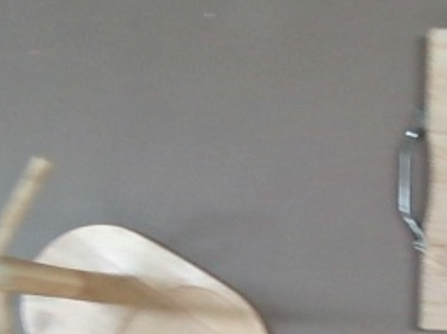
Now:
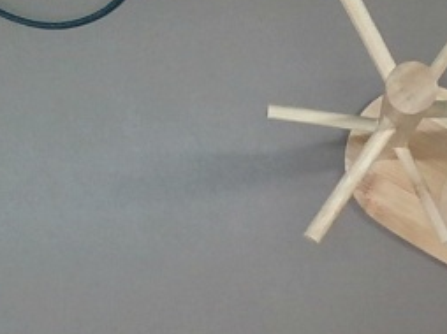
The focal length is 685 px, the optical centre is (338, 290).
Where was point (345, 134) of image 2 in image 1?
[26, 269]
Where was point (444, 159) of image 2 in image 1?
[125, 304]
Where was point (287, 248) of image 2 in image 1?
out of view
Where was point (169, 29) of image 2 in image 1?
out of view
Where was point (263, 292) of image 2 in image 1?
out of view
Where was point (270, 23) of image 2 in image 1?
out of view
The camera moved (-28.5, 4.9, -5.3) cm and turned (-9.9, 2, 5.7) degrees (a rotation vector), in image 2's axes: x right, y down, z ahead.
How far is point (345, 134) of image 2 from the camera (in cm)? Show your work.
In image 1: (26, 269)
Lens distortion: small
With the camera's turn undone = (26, 269) rotated by (9.9, -2, -5.7) degrees = (-15, 181)
Parallax in x = -15 - 345 = -360 px
Pixels from centre = -15 - 338 = -353 px
Depth = (focal length · move right - pixels from centre · move ahead) / parallax = (685 · (-28.5) - (-353) · (-5.3)) / (-360) = (-19522.5 - 1870.9) / (-360) = -21393.4 / (-360) = 59.4 cm
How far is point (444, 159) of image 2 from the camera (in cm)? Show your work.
In image 1: (125, 304)
Lens distortion: small
With the camera's turn undone = (125, 304) rotated by (9.9, -2, -5.7) degrees = (93, 207)
Parallax in x = 93 - 444 = -351 px
Pixels from centre = 93 - 338 = -245 px
Depth = (focal length · move right - pixels from centre · move ahead) / parallax = (685 · (-28.5) - (-245) · (-5.3)) / (-351) = (-19522.5 - 1298.5) / (-351) = -20821 / (-351) = 59.3 cm
